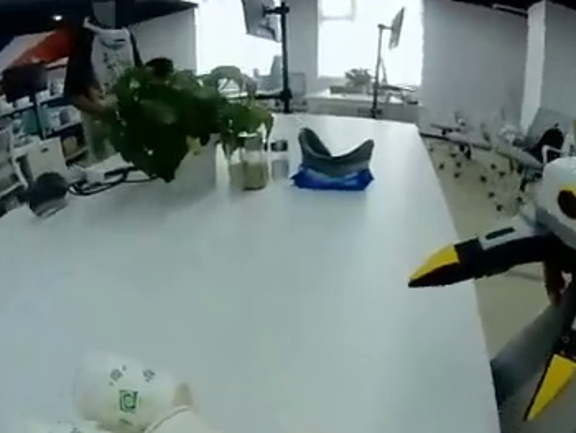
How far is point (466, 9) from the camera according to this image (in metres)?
4.16

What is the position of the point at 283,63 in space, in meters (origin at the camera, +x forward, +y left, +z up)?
(2.130, 0.034, 1.008)

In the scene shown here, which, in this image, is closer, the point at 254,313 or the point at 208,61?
the point at 254,313

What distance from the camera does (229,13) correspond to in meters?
5.12

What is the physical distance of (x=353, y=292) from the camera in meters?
0.43

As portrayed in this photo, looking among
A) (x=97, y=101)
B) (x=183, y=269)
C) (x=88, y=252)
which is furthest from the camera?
(x=97, y=101)

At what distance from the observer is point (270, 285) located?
45.0 centimetres

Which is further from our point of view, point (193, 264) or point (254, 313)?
point (193, 264)

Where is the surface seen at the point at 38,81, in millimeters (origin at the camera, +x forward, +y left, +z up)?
(2964, 2737, 1675)

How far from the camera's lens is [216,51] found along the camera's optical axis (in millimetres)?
5361

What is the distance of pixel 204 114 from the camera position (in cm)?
69.0

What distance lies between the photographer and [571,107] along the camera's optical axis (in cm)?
352.0

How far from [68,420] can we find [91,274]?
11.19 inches

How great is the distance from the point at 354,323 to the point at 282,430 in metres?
0.16

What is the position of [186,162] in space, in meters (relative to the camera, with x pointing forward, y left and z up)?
(0.751, 0.223, 0.126)

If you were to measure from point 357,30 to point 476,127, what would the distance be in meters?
2.34

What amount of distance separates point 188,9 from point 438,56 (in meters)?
4.14

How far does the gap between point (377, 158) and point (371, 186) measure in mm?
279

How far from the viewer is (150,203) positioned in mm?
751

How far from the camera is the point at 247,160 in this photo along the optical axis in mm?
779

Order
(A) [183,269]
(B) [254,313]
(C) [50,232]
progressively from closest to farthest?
(B) [254,313]
(A) [183,269]
(C) [50,232]

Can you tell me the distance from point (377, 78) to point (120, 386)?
3068 mm

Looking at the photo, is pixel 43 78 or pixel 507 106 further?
pixel 507 106
